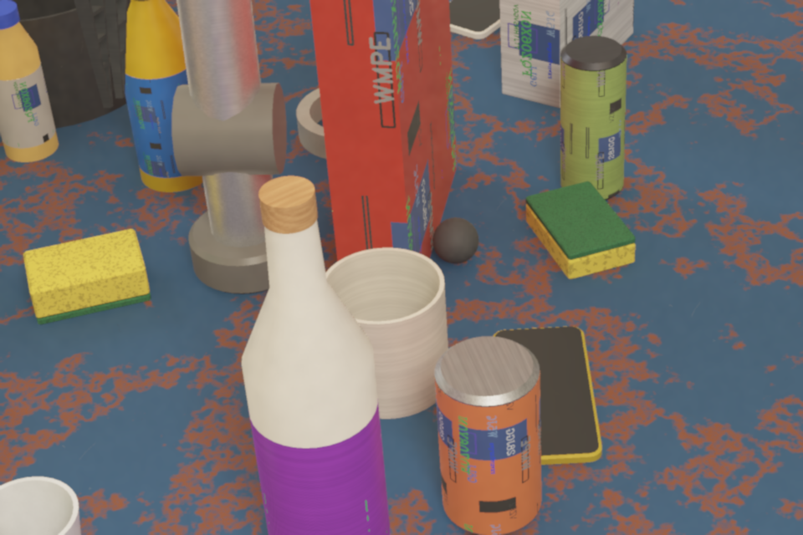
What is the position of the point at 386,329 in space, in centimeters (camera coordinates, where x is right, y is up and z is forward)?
(-1.1, -4.3, 111.2)

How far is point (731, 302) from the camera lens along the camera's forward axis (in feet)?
4.080

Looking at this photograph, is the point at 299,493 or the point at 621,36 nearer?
the point at 299,493

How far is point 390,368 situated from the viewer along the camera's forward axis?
1.133m

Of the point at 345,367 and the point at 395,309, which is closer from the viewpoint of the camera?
the point at 345,367

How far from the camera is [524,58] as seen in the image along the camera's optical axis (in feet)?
4.835

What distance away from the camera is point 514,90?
1501 millimetres

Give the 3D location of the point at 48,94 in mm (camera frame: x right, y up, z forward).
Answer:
(-324, 159, 1488)

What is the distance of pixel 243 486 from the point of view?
111.6 cm

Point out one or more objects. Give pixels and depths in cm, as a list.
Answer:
- bottle (311, 385): 90.0 cm
- sponge (580, 230): 128.7 cm

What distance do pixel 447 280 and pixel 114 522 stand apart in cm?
34.2

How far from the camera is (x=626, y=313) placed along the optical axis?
1240 mm

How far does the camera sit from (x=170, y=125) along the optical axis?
4.506 feet

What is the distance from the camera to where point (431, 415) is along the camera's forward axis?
1161 mm

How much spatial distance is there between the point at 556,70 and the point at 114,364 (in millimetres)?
495

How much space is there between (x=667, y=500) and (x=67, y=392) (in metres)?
0.449

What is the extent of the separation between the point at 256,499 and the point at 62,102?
0.544 meters

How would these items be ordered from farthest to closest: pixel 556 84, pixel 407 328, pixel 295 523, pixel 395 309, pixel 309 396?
pixel 556 84 > pixel 395 309 > pixel 407 328 > pixel 295 523 > pixel 309 396
